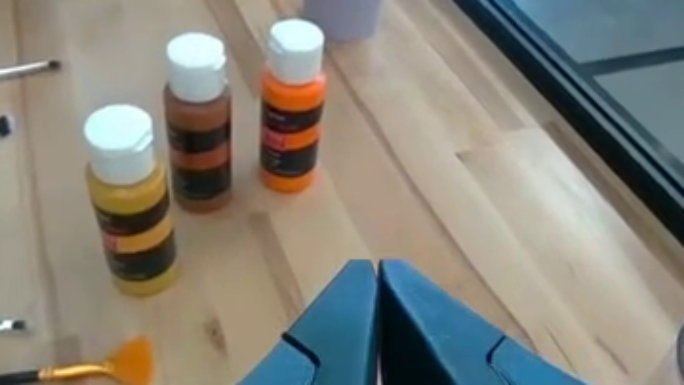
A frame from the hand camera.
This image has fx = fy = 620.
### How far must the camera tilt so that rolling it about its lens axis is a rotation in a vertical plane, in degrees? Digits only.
47

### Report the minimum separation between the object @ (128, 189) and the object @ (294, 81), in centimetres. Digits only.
7

